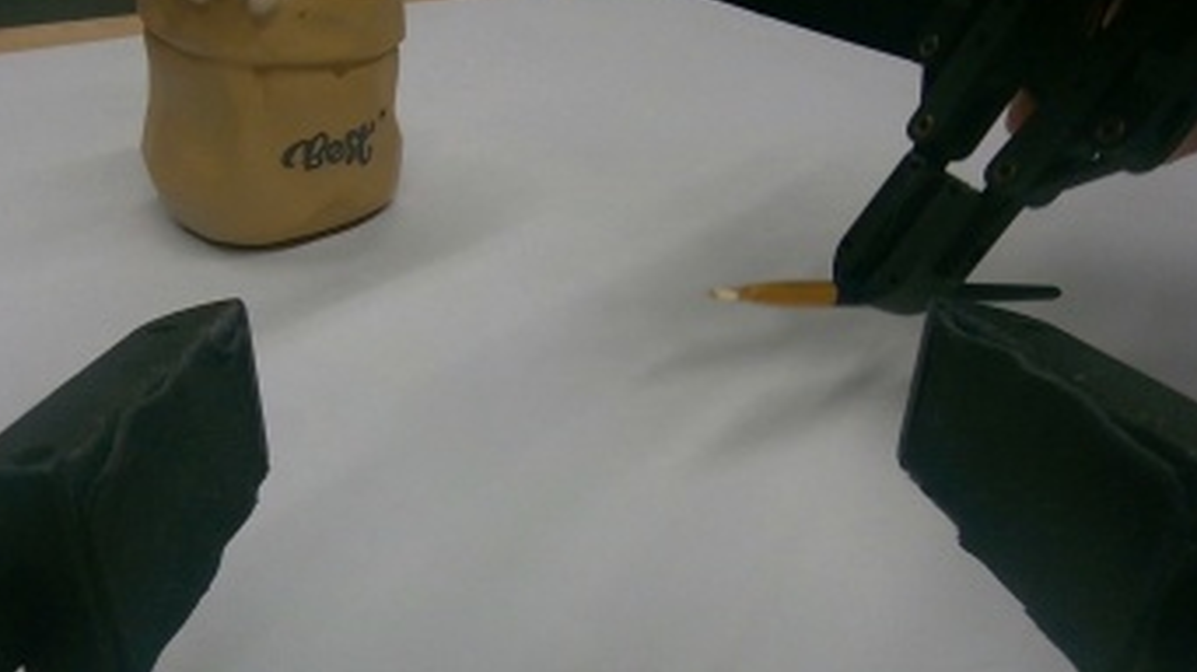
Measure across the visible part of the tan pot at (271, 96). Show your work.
Physical size ≈ 7.3 cm
Edges: (148, 98), (393, 98)
Size in the image = 393 - 148 = 245 px
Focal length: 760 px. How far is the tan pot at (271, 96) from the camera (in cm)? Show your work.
Distance = focal length · physical size / size in the image = 760 · 7.3 / 245 = 22.6 cm
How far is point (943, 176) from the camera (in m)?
0.199
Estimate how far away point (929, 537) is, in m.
0.189
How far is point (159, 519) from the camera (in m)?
0.072
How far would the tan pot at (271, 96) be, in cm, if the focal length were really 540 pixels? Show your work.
Distance = focal length · physical size / size in the image = 540 · 7.3 / 245 = 16.1 cm
